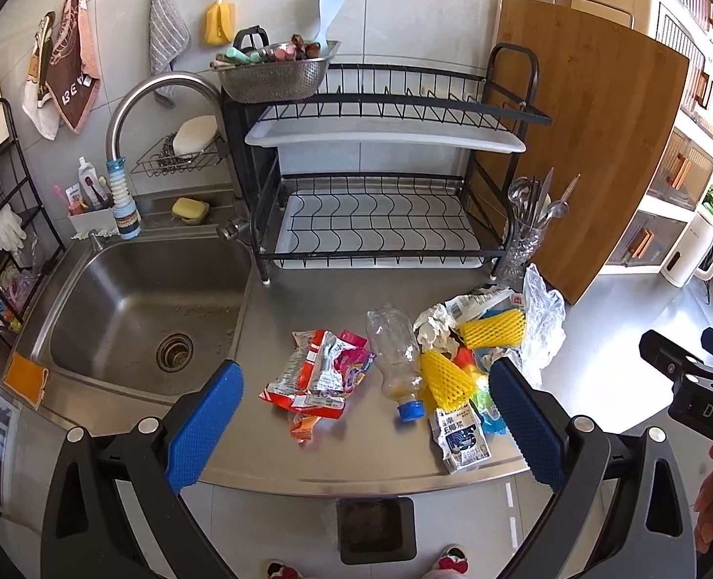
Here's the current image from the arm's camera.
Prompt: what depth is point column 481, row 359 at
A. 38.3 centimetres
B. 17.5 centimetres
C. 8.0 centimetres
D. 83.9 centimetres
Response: A. 38.3 centimetres

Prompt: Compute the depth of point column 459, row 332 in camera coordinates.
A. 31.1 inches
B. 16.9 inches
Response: B. 16.9 inches

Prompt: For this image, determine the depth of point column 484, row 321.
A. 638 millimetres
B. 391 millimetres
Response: B. 391 millimetres

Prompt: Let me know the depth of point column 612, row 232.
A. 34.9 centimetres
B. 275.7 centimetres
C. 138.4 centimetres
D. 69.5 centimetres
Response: A. 34.9 centimetres

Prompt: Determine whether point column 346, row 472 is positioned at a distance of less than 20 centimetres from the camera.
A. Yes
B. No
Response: B. No

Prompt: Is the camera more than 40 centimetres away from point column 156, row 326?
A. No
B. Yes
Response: B. Yes

